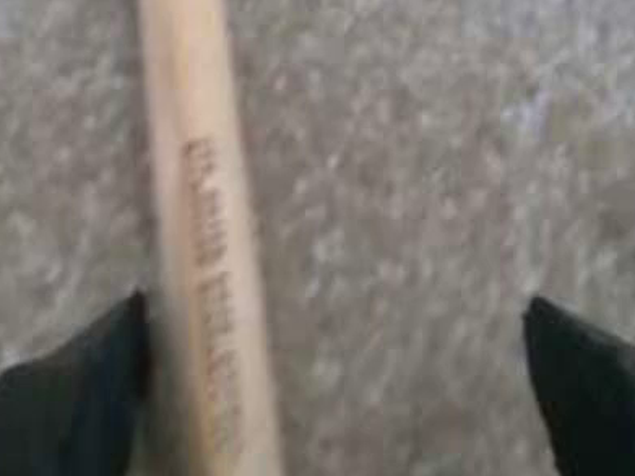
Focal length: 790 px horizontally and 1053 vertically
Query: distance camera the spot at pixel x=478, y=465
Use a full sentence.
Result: From where the picture was taken, the spot at pixel x=478, y=465 is about 0.148 metres away.
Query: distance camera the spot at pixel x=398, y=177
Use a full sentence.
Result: From where the picture was taken, the spot at pixel x=398, y=177 is about 0.176 metres away.
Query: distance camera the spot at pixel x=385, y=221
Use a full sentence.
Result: From where the picture was taken, the spot at pixel x=385, y=221 is about 0.170 metres away.
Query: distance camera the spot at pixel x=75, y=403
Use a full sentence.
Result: From where the picture was taken, the spot at pixel x=75, y=403 is about 0.095 metres away.
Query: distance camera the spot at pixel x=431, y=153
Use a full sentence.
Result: From where the picture was taken, the spot at pixel x=431, y=153 is about 0.182 metres away.
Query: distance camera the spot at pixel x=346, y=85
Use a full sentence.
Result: From where the picture was taken, the spot at pixel x=346, y=85 is about 0.185 metres away.
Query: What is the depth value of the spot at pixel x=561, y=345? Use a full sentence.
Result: The camera sees the spot at pixel x=561, y=345 at a depth of 0.122 metres.
